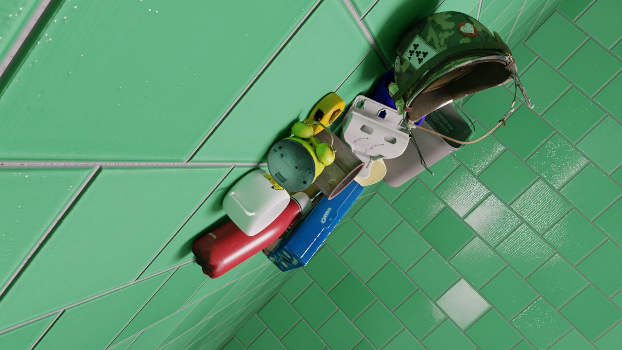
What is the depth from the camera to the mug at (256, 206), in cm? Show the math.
Edges: (231, 220), (273, 179)
Real size across the view ≈ 9.2 cm
Size in pixels = sqrt((273 - 231)^2 + (220 - 179)^2) = 59 px
Focal length ≈ 450 px
Distance from the camera = focal length * real size / size in pixels = 450 * 9.2 / 59 = 70.2 cm
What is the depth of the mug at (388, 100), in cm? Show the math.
Edges: (375, 88), (425, 117)
Real size across the view ≈ 11.3 cm
Size in pixels = sqrt((425 - 375)^2 + (117 - 88)^2) = 58 px
Distance from the camera = focal length * real size / size in pixels = 450 * 11.3 / 58 = 87.7 cm
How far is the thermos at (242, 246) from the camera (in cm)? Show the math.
Edges: (198, 264), (309, 197)
Real size across the view ≈ 23.4 cm
Size in pixels = sqrt((309 - 198)^2 + (264 - 197)^2) = 130 px
Distance from the camera = focal length * real size / size in pixels = 450 * 23.4 / 130 = 81.0 cm
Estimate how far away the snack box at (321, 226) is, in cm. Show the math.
Edges: (353, 180), (279, 269)
Real size across the view ≈ 24.5 cm
Size in pixels = sqrt((353 - 279)^2 + (269 - 180)^2) = 116 px
Distance from the camera = focal length * real size / size in pixels = 450 * 24.5 / 116 = 95.0 cm
